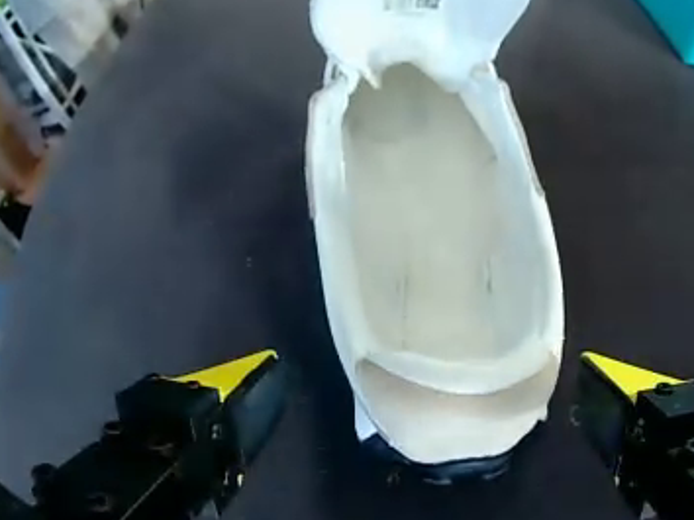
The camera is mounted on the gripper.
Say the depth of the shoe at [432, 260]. About 20.9 centimeters
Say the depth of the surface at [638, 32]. About 28.8 centimeters
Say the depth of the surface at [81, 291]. About 27.0 centimeters
